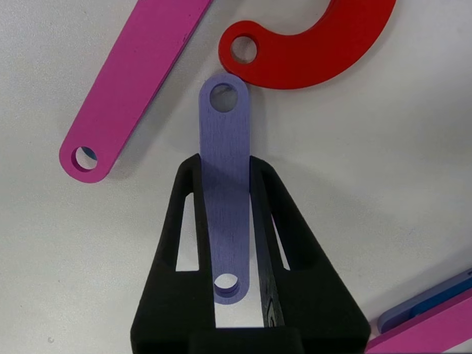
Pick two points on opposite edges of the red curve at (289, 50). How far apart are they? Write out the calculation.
True size: about 5.4 cm
Edges: (223, 66), (383, 28)
Size in the image = sqrt((383 - 223)^2 + (66 - 28)^2) = 164 px
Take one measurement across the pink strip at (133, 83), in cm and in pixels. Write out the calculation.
True size: about 2.0 cm
Edges: (103, 65), (154, 96)
Size in the image = sqrt((154 - 103)^2 + (96 - 65)^2) = 60 px
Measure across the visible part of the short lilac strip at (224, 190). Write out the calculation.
True size: about 9.0 cm
Edges: (224, 72), (225, 304)
Size in the image = sqrt((225 - 224)^2 + (304 - 72)^2) = 232 px
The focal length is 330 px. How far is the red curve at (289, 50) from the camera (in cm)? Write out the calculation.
Depth = focal length * true size / size in the image = 330 * 5.4 / 164 = 10.9 cm
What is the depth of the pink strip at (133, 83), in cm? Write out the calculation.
Depth = focal length * true size / size in the image = 330 * 2.0 / 60 = 11.0 cm
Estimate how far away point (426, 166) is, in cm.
12.9
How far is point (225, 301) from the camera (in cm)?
13.3
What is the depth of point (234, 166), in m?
0.118
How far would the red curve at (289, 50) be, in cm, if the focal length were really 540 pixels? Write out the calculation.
Depth = focal length * true size / size in the image = 540 * 5.4 / 164 = 17.8 cm
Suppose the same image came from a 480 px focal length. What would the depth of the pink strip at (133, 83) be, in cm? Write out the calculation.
Depth = focal length * true size / size in the image = 480 * 2.0 / 60 = 16.0 cm
